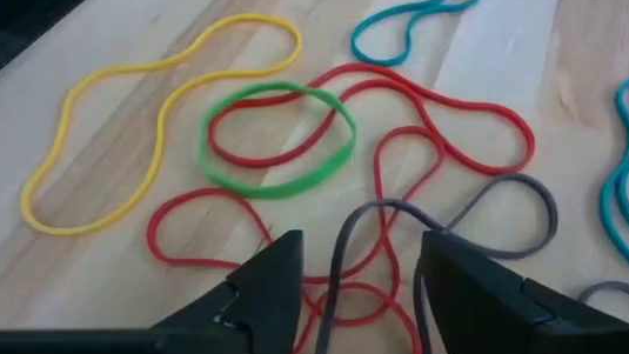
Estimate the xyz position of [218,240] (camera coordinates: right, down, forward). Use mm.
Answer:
(-33, 22, 134)

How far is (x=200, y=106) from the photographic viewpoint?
16.7 cm

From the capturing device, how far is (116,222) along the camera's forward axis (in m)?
0.140

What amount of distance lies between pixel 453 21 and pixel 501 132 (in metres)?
0.070

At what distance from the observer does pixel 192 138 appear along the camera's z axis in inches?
6.23

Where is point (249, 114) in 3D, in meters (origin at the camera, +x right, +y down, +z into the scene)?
(-0.027, -0.026, 0.163)

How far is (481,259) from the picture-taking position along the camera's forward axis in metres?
0.085

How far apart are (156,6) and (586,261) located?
22.5 centimetres

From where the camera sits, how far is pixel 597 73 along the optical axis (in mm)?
168

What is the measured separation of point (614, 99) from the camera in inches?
6.27

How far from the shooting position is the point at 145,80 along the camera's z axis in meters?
0.176

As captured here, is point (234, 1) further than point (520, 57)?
Yes

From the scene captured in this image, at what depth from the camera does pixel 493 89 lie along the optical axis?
0.165 metres

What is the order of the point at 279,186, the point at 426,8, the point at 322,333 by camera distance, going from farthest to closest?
1. the point at 426,8
2. the point at 279,186
3. the point at 322,333

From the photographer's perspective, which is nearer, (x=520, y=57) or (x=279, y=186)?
(x=279, y=186)

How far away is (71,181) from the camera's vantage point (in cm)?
15.0

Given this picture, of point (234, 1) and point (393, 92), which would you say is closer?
point (393, 92)

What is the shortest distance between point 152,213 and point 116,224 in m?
0.013

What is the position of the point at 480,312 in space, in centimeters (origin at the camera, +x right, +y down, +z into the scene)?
(3.3, 2.7, 7.3)

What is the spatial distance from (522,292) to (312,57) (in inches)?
5.55

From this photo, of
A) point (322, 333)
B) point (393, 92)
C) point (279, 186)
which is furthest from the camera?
point (393, 92)

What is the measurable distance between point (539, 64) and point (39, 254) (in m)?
0.217
